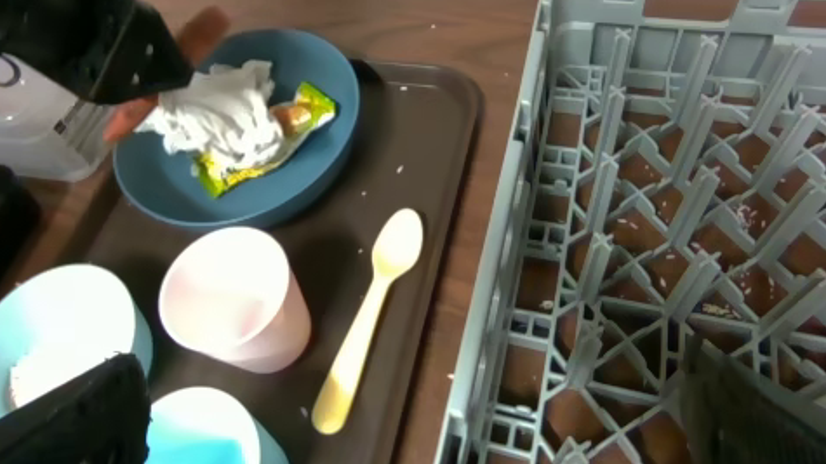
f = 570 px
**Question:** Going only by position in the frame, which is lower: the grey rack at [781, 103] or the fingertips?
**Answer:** In the frame, the fingertips appear lower than the grey rack at [781, 103].

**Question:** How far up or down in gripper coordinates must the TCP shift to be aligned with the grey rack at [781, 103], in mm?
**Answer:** It's 37 mm down.

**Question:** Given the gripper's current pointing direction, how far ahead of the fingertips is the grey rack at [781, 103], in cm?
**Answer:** 32.3 cm or so.

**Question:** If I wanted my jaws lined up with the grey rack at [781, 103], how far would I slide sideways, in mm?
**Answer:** 270 mm right, more or less.

